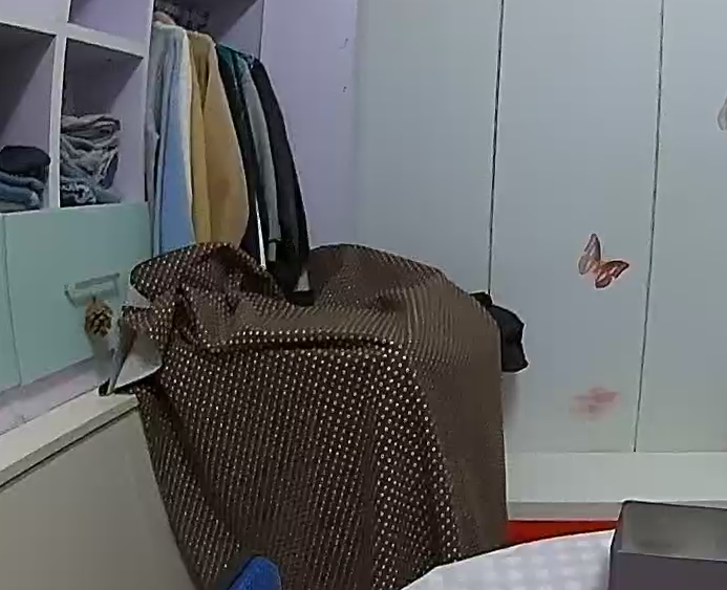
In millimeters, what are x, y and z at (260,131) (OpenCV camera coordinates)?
(-240, -361, 1399)

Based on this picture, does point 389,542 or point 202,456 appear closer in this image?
point 389,542

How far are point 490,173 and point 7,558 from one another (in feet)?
4.251

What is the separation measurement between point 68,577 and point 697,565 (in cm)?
76.8

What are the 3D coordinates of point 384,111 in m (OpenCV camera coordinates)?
(0.036, -0.457, 1.576)

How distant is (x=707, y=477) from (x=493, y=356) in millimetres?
638

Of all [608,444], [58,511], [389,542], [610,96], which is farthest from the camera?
[608,444]

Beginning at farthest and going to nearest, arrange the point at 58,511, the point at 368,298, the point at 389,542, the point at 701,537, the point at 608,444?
the point at 608,444, the point at 368,298, the point at 389,542, the point at 58,511, the point at 701,537

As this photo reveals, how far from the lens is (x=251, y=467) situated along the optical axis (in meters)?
0.961

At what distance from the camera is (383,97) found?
157.1 centimetres

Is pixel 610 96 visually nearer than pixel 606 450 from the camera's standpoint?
Yes

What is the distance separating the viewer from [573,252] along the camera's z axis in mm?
1500

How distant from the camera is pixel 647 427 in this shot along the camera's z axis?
1501 mm

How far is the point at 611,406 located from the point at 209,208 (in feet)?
3.505

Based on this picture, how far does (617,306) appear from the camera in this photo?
4.882 ft

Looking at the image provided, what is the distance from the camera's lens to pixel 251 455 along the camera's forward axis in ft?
3.135

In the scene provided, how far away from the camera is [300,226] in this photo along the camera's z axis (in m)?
1.505

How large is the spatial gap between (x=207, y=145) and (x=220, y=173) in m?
0.062

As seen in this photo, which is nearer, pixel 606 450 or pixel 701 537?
pixel 701 537

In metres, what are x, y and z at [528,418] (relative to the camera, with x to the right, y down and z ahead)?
(0.416, 0.315, 1.584)

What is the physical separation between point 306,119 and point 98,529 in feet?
3.493

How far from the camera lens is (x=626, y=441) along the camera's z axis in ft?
4.989

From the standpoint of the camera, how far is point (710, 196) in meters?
1.387
